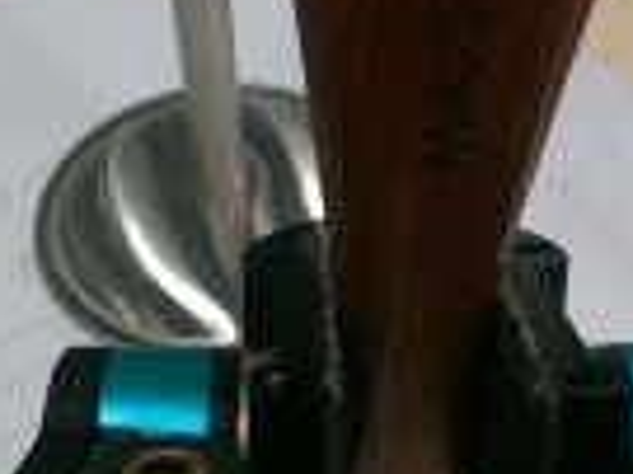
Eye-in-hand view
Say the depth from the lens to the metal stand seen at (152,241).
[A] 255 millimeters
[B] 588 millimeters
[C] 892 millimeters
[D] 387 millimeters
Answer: [D] 387 millimeters
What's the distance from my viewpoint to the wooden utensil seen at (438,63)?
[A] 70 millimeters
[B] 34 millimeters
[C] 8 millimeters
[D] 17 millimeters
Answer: [A] 70 millimeters
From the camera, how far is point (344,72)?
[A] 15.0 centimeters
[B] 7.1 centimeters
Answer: [B] 7.1 centimeters
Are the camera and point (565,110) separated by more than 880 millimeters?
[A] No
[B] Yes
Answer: [A] No
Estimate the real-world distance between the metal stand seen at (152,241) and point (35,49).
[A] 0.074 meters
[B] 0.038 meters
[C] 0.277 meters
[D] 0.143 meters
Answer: [D] 0.143 meters
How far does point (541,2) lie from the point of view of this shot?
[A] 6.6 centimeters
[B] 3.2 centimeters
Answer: [A] 6.6 centimeters
